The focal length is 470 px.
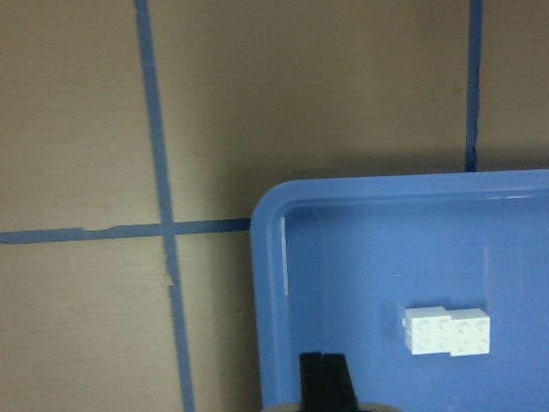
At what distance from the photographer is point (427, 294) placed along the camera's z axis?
39.1 centimetres

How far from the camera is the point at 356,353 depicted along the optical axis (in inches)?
15.70

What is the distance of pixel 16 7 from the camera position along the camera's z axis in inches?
13.35

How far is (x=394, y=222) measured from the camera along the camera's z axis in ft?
1.24

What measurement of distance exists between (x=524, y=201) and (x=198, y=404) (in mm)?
318

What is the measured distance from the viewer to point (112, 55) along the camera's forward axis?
13.70 inches

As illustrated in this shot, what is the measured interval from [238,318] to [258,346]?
36mm

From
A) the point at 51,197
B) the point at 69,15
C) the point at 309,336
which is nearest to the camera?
the point at 69,15

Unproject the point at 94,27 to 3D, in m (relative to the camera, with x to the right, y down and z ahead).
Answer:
(-0.128, -0.128, 0.344)

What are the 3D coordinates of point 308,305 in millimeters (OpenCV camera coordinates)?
(28, 82, 389)

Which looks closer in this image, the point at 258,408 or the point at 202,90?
the point at 202,90

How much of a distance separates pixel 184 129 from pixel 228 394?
22.3 centimetres

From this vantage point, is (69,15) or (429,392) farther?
(429,392)

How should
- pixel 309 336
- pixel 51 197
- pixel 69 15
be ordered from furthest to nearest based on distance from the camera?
pixel 309 336 > pixel 51 197 > pixel 69 15

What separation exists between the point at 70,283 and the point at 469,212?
0.32 m

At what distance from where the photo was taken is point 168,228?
1.226 ft

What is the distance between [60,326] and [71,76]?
19.6 cm

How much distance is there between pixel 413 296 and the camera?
39.1 cm

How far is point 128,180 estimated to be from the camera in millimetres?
366

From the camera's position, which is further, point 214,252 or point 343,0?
point 214,252

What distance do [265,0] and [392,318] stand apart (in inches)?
10.56

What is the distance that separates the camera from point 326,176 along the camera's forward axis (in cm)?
37.2

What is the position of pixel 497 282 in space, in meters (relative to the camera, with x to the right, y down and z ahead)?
(0.186, 0.064, 0.391)
